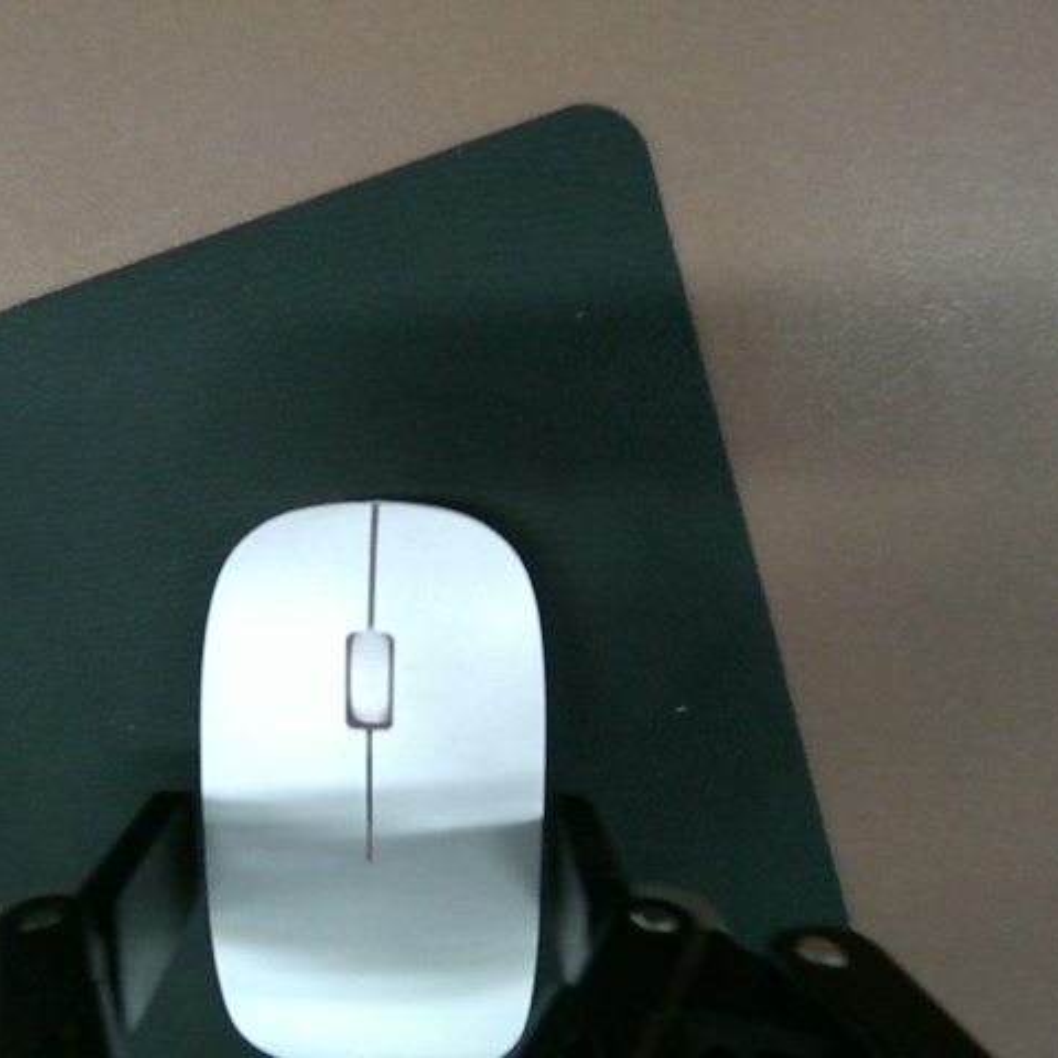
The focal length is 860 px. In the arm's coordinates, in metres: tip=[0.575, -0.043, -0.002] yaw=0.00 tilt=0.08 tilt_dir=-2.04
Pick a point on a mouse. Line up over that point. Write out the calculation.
Mouse: pixel (375, 633)
Where the gripper would land: (369, 861)
Offset right in the picture: about 0.004 m
Offset up in the picture: about 0.051 m
Picture right, in the arm's axes = (cos(yaw), sin(yaw)) = (cos(0.00), sin(0.00)) = (1.000, 0.000)
Picture up, in the arm's axes = (-sin(yaw), cos(yaw)) = (0.000, 1.000)
Move = offset right * picture right + offset up * picture up = 0.004 * (1.000, 0.000) + 0.051 * (0.000, 1.000) = (0.004, 0.051) m
Target = tip + move = (0.575, -0.043) + (0.004, 0.051) = (0.579, 0.008) m
Length of the move = sqrt(0.004^2 + 0.051^2) = 0.051 m
Already lined up (within 0.02 m)? 0.051 >= 0.02, so no
